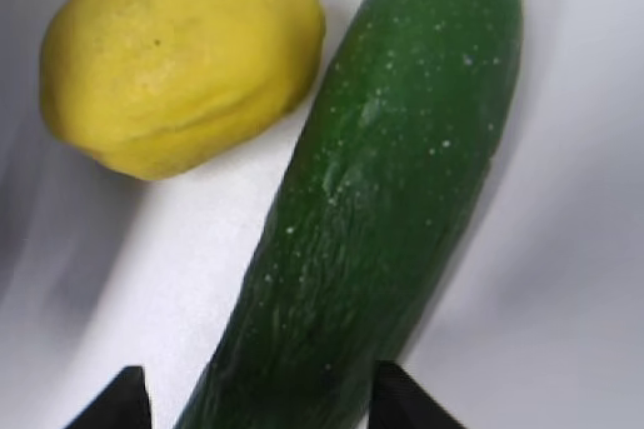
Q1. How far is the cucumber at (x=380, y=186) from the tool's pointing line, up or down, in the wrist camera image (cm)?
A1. up 3.8 cm

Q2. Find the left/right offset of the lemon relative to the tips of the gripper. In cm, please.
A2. left 2.0 cm

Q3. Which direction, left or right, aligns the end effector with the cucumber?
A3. right

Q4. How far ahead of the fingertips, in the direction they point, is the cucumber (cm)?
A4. 2.2 cm

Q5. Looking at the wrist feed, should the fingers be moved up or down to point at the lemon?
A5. up

